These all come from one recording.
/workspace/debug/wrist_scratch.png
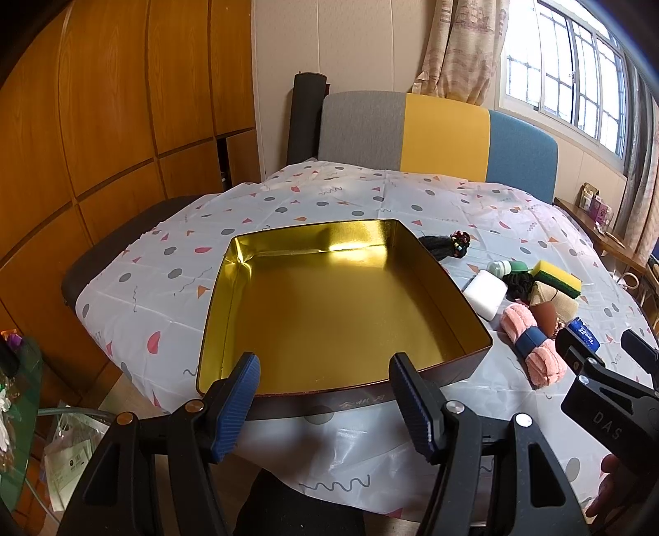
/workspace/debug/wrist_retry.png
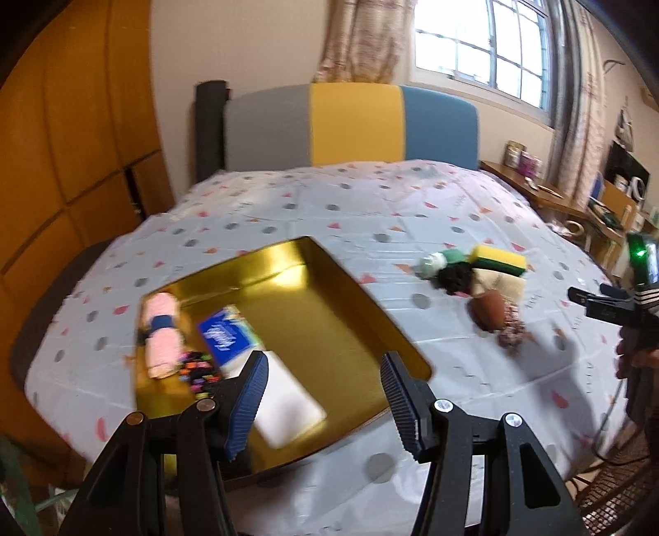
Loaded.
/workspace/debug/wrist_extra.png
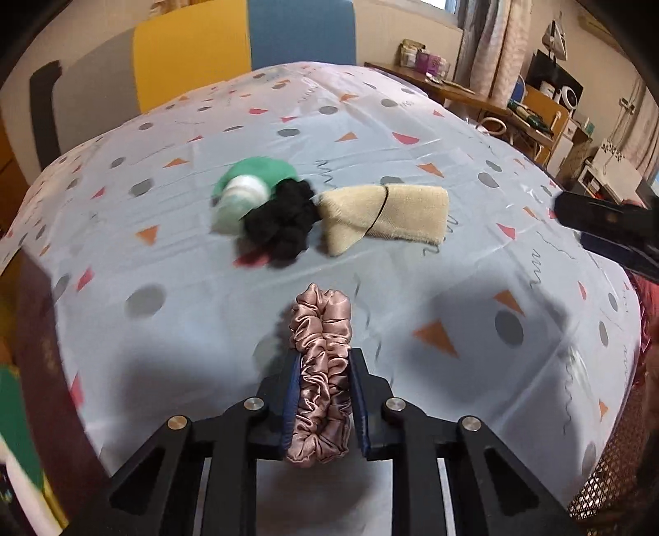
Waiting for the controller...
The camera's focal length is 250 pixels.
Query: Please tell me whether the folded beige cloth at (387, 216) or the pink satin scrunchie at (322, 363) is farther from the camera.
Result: The folded beige cloth
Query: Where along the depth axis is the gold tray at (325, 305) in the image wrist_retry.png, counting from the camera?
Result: 34.2 cm
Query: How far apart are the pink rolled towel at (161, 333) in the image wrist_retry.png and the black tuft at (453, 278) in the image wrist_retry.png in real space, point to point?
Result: 40.5 cm
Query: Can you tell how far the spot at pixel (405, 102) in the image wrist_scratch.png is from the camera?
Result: 81.5 cm
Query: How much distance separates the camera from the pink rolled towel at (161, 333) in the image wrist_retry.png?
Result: 26.0 cm
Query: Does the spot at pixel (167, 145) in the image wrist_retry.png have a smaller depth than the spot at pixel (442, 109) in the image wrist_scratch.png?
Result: No
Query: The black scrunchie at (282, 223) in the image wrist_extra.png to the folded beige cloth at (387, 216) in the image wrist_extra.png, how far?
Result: 7.3 cm
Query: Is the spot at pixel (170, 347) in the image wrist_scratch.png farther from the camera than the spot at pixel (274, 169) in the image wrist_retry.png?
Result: No
